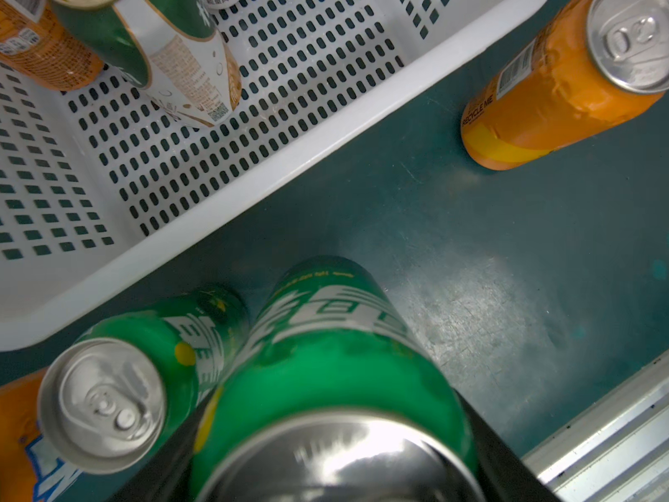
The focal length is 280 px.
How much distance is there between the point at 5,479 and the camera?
4.95 inches

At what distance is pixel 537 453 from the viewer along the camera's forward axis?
0.241 m

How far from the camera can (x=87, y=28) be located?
0.391 ft

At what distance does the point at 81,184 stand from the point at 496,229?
335 millimetres

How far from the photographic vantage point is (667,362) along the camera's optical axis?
0.239 m

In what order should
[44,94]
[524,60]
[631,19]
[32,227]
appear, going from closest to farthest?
[631,19] → [524,60] → [32,227] → [44,94]

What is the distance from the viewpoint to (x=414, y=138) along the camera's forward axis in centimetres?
23.3

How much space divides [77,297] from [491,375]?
0.287 meters

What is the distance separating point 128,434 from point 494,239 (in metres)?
0.263

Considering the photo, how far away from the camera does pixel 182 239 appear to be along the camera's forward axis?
0.436ft

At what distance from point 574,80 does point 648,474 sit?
30.9 centimetres

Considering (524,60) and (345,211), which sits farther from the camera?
(345,211)

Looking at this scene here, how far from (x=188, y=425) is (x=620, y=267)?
32.9 cm

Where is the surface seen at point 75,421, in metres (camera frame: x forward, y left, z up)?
(0.123, 0.111, -0.069)

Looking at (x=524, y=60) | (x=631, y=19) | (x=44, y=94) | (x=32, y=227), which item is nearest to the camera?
(x=631, y=19)

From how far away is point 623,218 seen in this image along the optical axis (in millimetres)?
239

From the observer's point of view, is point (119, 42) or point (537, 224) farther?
point (537, 224)

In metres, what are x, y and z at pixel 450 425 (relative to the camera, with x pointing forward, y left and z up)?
(0.062, -0.025, -0.036)

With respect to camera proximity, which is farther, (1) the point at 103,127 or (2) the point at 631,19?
(1) the point at 103,127

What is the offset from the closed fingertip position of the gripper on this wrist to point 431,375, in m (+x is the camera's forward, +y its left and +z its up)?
(-0.029, -0.023, 0.020)

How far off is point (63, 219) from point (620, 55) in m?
0.328

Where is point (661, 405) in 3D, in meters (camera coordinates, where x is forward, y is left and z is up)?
(0.237, -0.274, -0.121)

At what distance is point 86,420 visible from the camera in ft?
0.402

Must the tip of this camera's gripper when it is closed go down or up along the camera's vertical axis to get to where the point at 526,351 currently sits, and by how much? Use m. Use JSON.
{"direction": "down", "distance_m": 0.032}

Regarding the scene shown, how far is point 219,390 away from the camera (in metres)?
0.069

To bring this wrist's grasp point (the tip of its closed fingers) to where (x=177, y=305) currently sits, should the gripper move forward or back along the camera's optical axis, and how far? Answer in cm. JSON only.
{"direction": "forward", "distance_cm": 7.0}

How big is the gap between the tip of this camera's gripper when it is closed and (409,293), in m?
0.154
